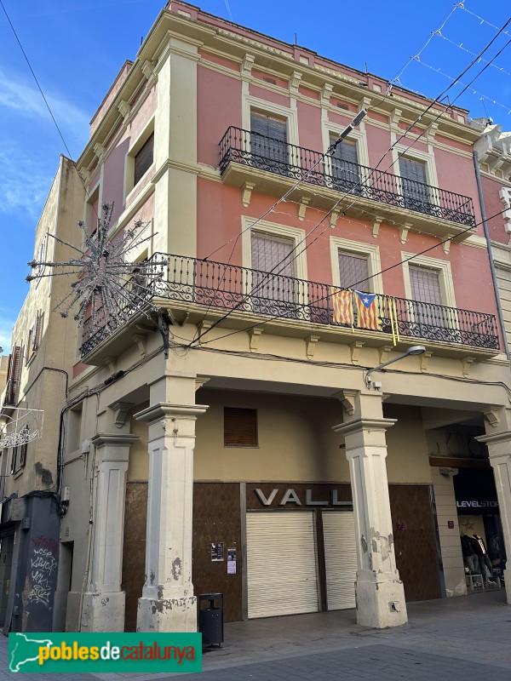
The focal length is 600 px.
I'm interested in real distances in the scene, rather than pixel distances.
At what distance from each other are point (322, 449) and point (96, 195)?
991cm

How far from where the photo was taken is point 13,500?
16234 millimetres

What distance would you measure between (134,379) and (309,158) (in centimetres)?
687

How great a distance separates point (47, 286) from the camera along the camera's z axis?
1828cm

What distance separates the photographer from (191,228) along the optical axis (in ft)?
40.9

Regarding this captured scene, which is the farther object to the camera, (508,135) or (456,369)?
(508,135)

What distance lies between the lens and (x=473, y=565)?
1772 centimetres

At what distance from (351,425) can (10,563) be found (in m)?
11.6

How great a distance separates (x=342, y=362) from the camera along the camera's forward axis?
13.2 meters

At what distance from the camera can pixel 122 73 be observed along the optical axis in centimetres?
1722

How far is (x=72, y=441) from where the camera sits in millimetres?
16219

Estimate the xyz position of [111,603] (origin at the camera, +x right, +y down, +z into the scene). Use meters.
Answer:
(-2.98, 5.46, 12.49)

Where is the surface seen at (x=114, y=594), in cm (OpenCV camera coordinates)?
(-295, 531, 1259)

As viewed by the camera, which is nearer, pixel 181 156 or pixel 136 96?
pixel 181 156

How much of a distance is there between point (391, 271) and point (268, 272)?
4.05 m

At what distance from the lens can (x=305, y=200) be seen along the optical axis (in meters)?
14.1

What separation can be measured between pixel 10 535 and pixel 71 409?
4964mm

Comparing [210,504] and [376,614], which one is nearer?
[376,614]

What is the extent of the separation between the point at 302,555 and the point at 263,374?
5.48 meters

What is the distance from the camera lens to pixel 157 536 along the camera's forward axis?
10.4 metres

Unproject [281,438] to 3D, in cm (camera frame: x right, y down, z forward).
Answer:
(67, 254, 1555)

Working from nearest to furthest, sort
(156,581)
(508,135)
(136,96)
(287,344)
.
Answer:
(156,581), (287,344), (136,96), (508,135)

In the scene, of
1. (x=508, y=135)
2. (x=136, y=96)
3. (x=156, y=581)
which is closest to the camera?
(x=156, y=581)
